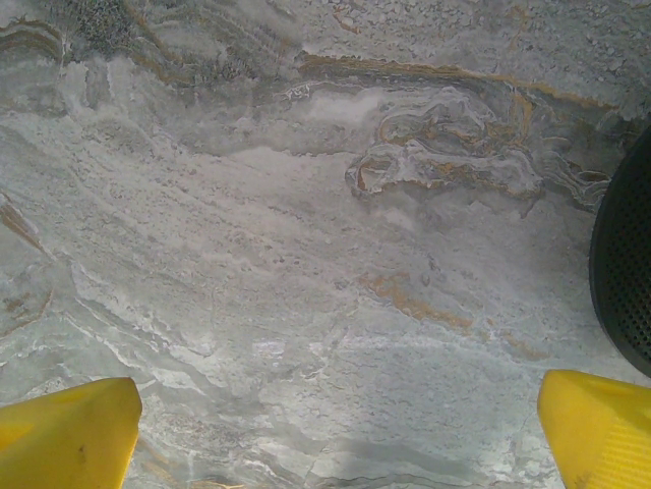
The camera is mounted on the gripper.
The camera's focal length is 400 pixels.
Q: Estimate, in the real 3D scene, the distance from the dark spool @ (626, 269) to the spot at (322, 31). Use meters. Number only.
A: 0.209
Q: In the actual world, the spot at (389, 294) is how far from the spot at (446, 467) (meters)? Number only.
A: 0.127
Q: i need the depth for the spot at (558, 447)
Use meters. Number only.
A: 0.090
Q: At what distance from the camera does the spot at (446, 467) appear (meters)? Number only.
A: 0.257
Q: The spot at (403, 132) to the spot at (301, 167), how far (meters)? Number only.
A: 0.055
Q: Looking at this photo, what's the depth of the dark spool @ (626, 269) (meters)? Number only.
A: 0.223
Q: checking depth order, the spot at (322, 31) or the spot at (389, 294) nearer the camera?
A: spot at (322, 31)
